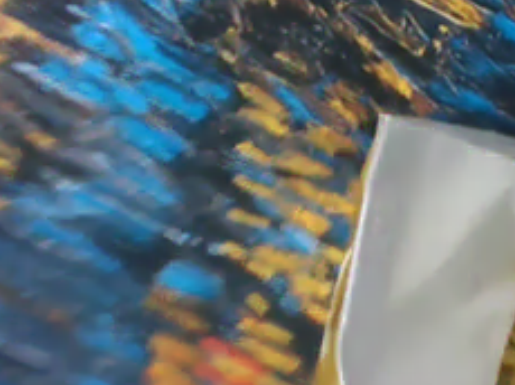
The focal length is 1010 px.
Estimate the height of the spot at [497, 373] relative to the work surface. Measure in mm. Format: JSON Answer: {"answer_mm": 67}
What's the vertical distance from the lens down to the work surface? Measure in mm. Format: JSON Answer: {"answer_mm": 402}
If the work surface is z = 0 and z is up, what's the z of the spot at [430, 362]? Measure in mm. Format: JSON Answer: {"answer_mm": 73}
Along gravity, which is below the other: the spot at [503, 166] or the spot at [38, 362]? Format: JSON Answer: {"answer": "spot at [38, 362]"}
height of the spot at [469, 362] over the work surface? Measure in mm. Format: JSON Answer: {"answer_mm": 70}
